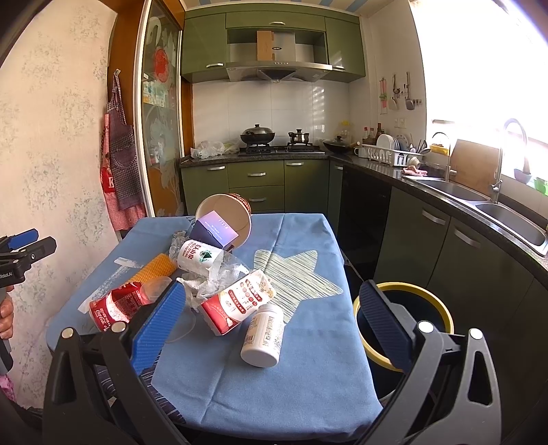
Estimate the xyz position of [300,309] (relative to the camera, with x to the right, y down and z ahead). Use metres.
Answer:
(0.055, 0.159, 0.371)

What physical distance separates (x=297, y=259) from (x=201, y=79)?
201.5 centimetres

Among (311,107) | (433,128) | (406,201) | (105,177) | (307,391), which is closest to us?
(307,391)

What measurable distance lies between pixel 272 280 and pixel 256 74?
6.296ft

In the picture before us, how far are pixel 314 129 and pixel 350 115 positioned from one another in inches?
17.48

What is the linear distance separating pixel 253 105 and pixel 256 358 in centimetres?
213.3

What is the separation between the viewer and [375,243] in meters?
1.115

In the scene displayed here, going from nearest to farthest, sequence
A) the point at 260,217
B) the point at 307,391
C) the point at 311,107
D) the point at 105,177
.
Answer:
the point at 307,391 < the point at 260,217 < the point at 105,177 < the point at 311,107

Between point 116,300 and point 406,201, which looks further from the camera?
point 406,201

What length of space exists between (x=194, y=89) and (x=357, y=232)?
6.614ft

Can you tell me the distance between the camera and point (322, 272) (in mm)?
467

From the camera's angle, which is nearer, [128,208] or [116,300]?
[116,300]

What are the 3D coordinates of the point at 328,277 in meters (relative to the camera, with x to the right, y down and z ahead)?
(0.129, 0.117, 0.448)

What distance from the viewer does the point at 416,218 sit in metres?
0.750

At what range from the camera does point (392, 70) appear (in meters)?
1.194

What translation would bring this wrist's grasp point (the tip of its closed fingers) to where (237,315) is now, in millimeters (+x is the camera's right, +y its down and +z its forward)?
(-51, 95, 155)

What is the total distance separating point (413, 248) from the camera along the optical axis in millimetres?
779

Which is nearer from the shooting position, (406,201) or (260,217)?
(260,217)

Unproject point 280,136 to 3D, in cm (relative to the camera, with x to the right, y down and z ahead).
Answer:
(9.4, -90.6, 201.7)

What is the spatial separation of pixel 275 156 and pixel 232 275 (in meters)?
1.422

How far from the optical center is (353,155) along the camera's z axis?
161.9 centimetres

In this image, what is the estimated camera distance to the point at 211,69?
1.373 m

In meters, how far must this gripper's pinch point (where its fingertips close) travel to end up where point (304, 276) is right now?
0.346

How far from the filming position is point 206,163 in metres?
1.588

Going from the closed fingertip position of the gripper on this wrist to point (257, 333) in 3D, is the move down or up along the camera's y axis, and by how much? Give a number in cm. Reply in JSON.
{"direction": "down", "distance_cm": 10.8}

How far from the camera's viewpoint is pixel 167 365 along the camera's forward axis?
252 millimetres

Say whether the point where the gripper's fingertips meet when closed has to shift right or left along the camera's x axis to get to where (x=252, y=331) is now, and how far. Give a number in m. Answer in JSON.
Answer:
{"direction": "left", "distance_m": 0.028}
